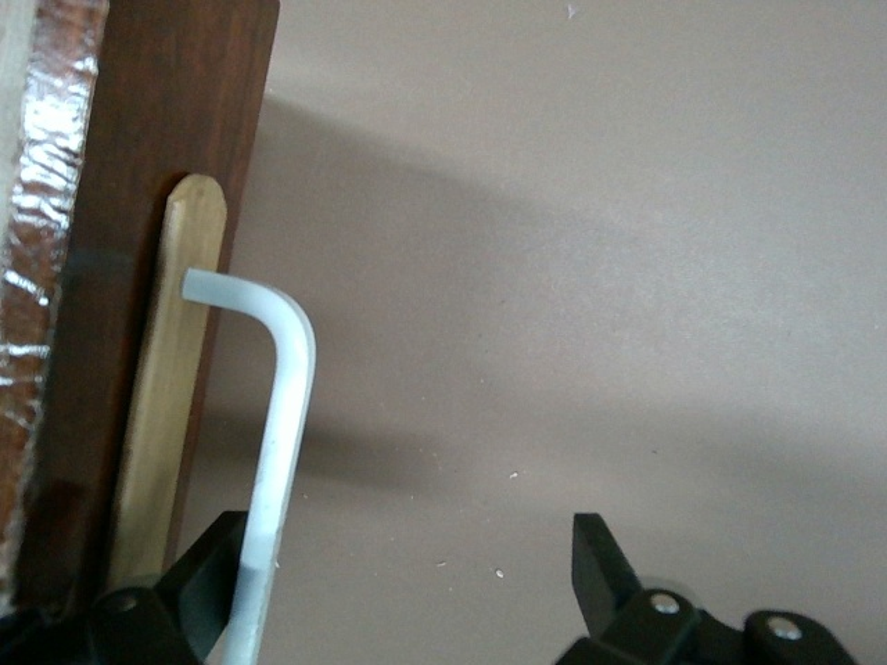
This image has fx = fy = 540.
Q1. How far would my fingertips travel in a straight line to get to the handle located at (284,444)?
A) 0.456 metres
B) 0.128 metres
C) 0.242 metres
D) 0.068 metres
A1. D) 0.068 metres

